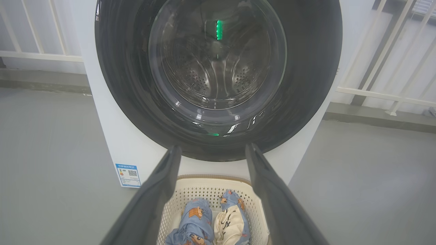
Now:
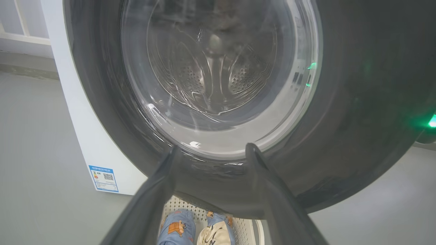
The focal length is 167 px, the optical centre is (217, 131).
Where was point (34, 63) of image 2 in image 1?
[50, 78]
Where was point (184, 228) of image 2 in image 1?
[202, 212]
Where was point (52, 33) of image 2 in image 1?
[85, 52]
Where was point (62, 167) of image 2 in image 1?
[89, 169]
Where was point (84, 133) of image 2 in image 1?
[112, 135]
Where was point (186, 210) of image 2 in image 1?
[202, 198]
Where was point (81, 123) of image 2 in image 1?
[110, 126]
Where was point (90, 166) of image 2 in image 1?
[116, 165]
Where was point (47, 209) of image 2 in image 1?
[80, 205]
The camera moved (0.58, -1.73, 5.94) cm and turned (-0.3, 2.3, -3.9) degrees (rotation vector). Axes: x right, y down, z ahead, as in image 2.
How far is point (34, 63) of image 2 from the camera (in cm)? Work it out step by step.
Match in image 1: (50, 78)
Lens distortion: too large to triangulate
Depth: about 113.5 cm
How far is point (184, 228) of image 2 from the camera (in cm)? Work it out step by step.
Match in image 1: (202, 212)
Lens distortion: small
Without the rotation = (202, 212) rotated by (0.3, -2.3, 3.9) degrees = (190, 210)
Shift in y = 210 - 228 = -18 px
Pixels from centre = 210 - 131 = 79 px
Depth = (focal length * move down - pixels from centre * move ahead) / shift = (167 * (-1.73) - 79 * 5.94) / (-18) = (-288.91 - 469.26) / (-18) = -758.17 / (-18) = 42.1 cm
